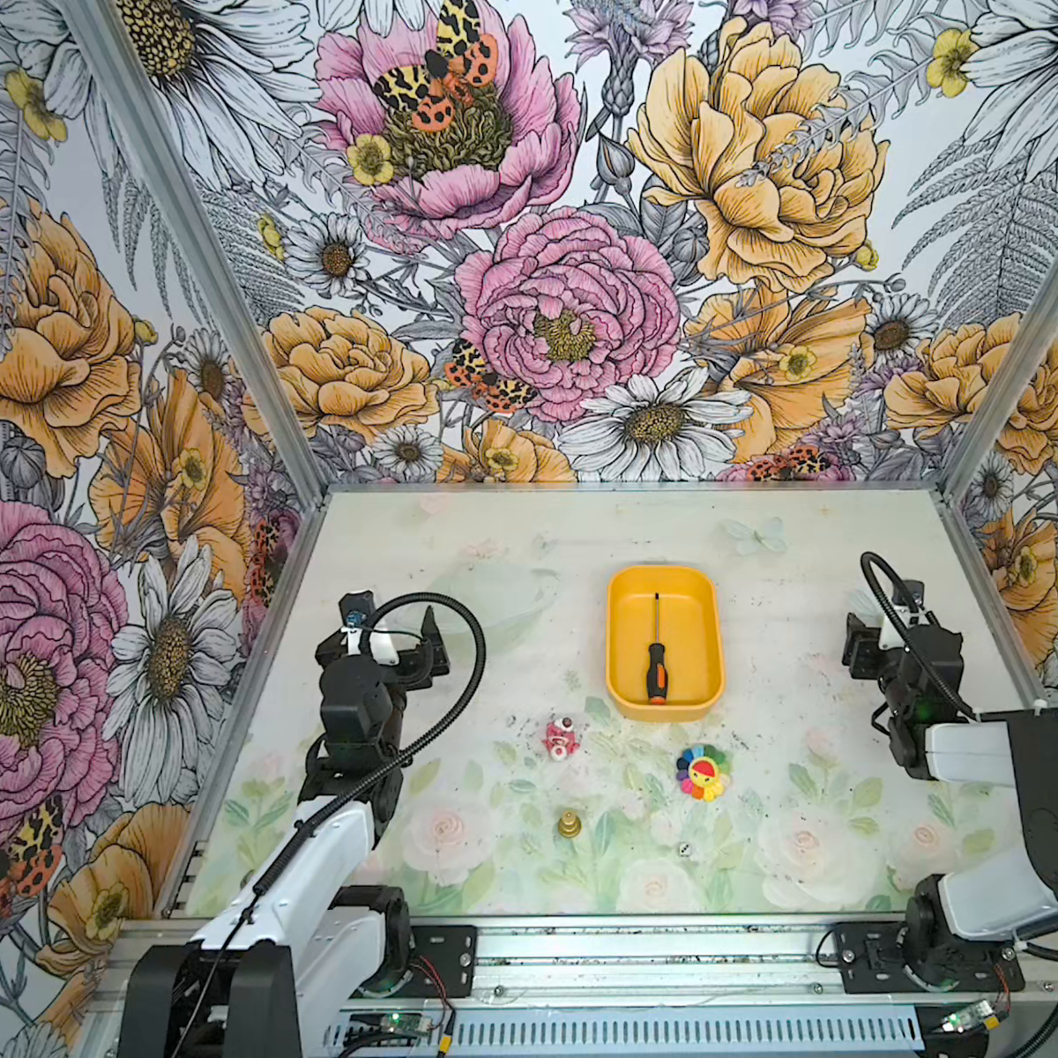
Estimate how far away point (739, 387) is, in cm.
111.6
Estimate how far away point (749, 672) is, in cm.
100.1
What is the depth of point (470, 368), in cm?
108.6
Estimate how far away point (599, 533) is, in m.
1.196
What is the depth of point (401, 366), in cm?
108.4
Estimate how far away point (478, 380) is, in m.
1.103
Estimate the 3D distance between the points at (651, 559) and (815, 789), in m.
0.441
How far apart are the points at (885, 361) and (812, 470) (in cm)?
25.0
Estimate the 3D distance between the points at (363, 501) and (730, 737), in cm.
77.2
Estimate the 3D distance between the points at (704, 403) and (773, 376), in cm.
12.0
